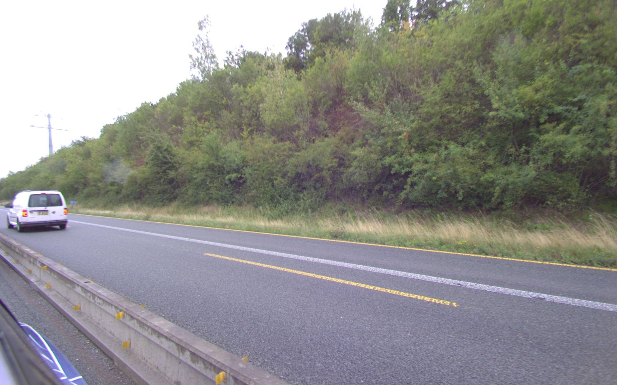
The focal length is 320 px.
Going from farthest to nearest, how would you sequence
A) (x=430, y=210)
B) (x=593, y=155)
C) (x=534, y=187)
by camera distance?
(x=430, y=210)
(x=534, y=187)
(x=593, y=155)

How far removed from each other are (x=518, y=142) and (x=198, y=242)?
11.3 meters

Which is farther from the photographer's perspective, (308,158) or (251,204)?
(251,204)

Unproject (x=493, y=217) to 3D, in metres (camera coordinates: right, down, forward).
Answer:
(6.26, 0.82, 10.56)

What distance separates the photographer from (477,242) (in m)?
8.15

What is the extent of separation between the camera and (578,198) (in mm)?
9199

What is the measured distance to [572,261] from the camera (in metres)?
6.65

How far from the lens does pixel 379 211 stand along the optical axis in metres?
13.4

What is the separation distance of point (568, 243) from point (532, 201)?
3709mm

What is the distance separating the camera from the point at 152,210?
25680 millimetres

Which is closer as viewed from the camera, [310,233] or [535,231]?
[535,231]

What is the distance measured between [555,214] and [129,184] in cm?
3209

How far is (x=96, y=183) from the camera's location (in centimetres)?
3765

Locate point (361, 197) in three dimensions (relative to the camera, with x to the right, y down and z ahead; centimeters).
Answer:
(258, 27, 1425)

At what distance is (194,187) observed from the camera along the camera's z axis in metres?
23.3

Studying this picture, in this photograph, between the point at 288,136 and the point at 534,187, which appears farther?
the point at 288,136

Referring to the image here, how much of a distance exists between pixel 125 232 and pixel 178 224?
3680 millimetres

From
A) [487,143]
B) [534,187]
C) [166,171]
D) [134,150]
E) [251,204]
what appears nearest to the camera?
[534,187]

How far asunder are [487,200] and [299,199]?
28.0 ft

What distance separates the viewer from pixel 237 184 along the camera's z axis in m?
20.9

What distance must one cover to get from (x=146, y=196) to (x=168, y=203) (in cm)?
428

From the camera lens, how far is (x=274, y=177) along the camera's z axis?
16818mm

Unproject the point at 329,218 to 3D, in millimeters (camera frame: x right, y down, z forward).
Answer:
(1154, 1145, 14214)
